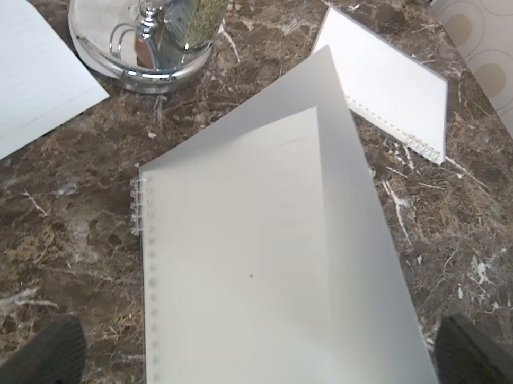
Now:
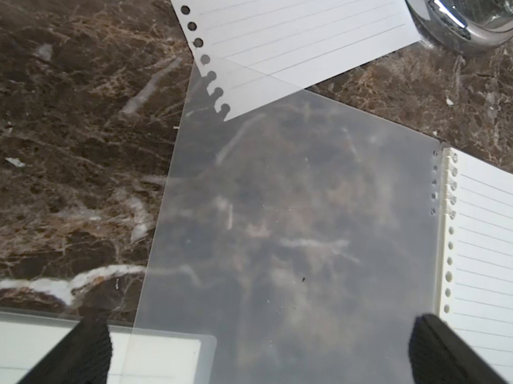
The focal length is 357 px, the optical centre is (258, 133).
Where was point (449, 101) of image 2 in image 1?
[151, 135]
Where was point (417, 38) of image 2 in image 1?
[106, 96]
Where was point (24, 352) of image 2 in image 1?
out of view
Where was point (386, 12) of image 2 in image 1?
[65, 88]
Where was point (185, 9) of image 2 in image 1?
out of view
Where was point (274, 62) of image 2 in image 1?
out of view
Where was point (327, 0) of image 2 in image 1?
out of view
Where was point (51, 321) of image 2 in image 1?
out of view
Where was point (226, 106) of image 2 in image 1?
out of view
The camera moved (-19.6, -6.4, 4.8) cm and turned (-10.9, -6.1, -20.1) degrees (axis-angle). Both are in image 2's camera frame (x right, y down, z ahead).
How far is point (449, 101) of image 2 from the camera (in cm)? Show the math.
Match in image 1: (151, 135)
Lens distortion: small
Corrected for the turn = (151, 135) rotated by (10.9, 6.1, 20.1) degrees = (206, 38)
Shift in x = 206 - 449 = -243 px
Pixels from centre = 206 - 258 = -52 px
Depth = (focal length * move right - pixels from centre * move ahead) / shift = (357 * (-19.6) - (-52) * 4.8) / (-243) = (-6997.2 - (-249.6)) / (-243) = -6747.6 / (-243) = 27.8 cm
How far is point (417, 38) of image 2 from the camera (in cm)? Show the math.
Match in image 1: (106, 96)
Lens distortion: small, but non-square pixels can throw off triangulation
Depth: about 27.1 cm
